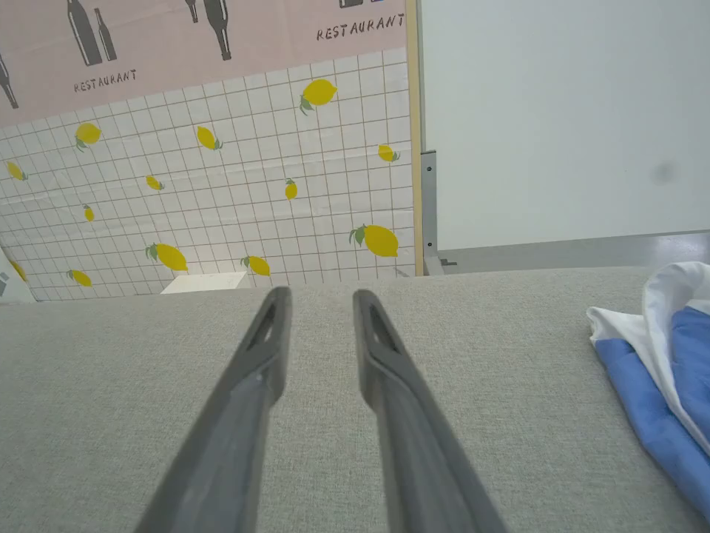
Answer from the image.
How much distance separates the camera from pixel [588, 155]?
0.98 meters
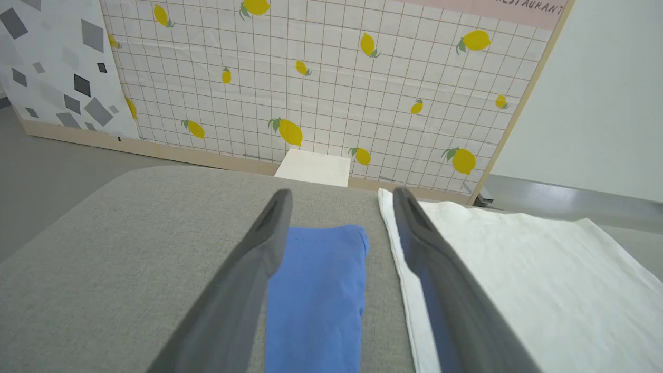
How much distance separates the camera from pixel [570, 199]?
1.12 meters
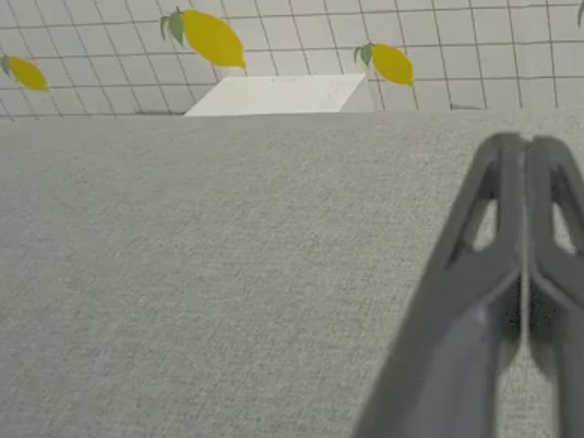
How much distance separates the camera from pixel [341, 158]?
0.42 meters
